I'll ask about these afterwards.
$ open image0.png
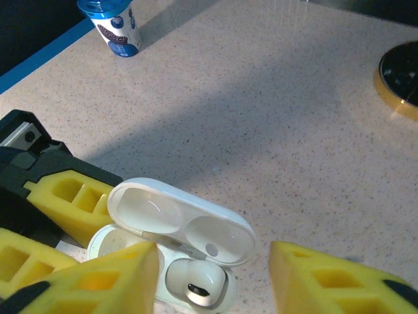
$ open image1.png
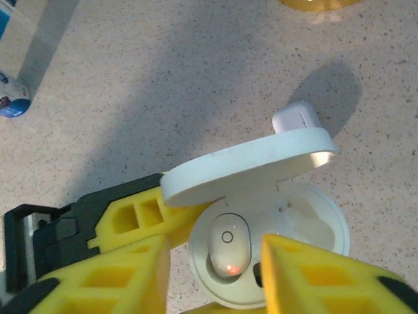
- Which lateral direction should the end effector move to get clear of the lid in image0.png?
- Right
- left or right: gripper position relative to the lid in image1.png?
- Left
